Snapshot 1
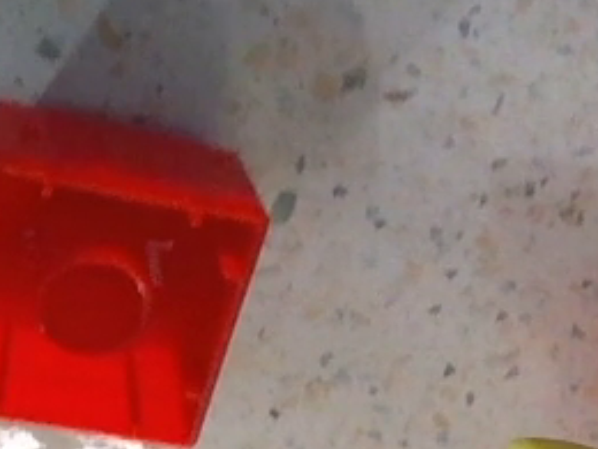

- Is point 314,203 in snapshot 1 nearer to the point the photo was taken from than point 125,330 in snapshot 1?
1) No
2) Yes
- 1)
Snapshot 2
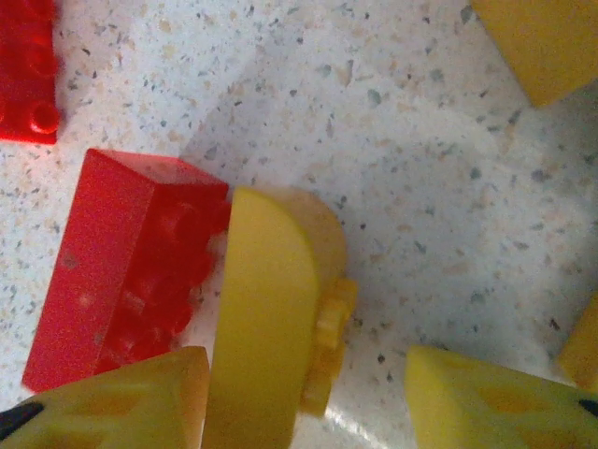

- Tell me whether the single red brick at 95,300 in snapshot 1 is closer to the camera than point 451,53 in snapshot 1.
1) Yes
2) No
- 1)
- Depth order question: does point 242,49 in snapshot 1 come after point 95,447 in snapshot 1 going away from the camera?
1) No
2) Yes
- 1)
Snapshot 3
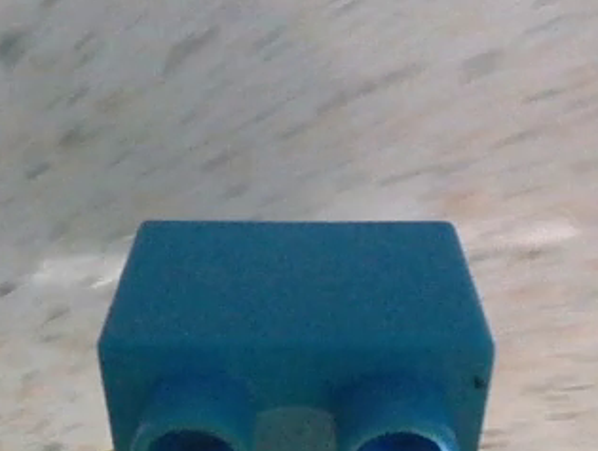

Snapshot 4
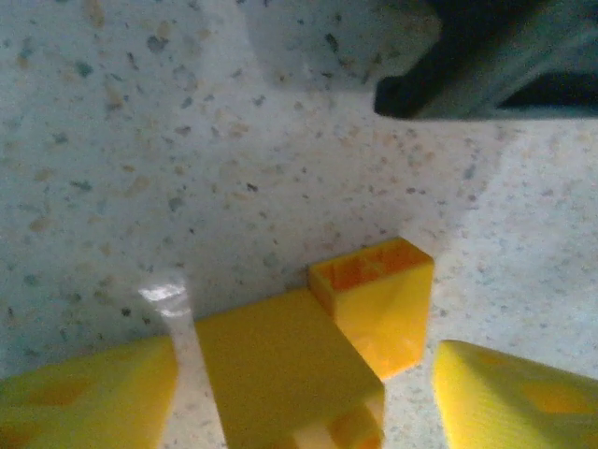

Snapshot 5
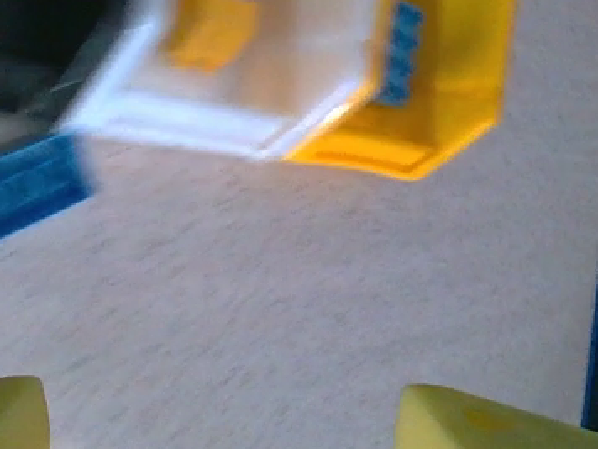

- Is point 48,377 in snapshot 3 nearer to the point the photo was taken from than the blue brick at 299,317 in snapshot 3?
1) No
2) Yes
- 1)
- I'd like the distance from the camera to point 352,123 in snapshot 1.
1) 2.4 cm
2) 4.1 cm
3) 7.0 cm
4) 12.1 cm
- 4)
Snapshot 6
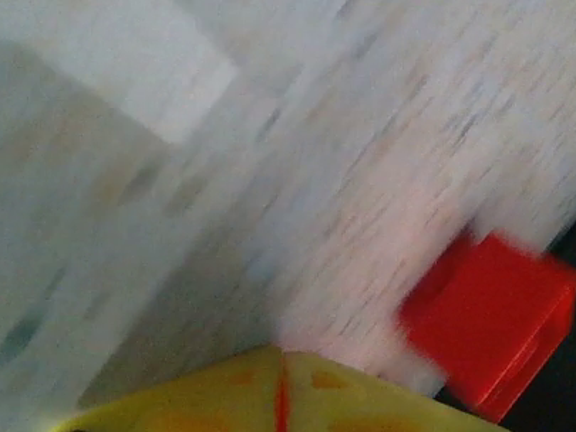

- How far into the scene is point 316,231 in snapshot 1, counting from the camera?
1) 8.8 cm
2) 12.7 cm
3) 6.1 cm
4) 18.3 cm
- 2)
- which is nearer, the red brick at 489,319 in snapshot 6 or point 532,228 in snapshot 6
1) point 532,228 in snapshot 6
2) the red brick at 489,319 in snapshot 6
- 2)
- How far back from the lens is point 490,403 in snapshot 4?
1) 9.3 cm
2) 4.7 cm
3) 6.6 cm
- 3)
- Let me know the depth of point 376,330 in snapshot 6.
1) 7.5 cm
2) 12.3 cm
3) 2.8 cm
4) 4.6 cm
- 2)
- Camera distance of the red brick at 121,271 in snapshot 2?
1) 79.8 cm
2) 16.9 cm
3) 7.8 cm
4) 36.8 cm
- 3)
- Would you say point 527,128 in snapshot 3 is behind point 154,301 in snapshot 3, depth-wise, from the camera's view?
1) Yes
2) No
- 1)
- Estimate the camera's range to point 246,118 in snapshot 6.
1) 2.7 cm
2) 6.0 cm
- 2)
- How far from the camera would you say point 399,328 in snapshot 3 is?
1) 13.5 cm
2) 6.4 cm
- 2)
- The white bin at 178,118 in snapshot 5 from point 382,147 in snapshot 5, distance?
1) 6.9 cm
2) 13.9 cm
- 2)
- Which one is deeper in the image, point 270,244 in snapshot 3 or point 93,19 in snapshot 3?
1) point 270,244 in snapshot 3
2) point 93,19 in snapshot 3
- 2)
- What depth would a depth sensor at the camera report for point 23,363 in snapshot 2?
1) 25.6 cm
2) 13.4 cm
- 2)
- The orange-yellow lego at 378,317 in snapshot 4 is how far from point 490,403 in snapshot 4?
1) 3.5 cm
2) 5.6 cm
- 1)
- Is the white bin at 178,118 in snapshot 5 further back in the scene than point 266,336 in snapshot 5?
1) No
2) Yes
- 1)
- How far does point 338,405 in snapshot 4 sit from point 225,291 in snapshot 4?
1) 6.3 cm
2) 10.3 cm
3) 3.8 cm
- 3)
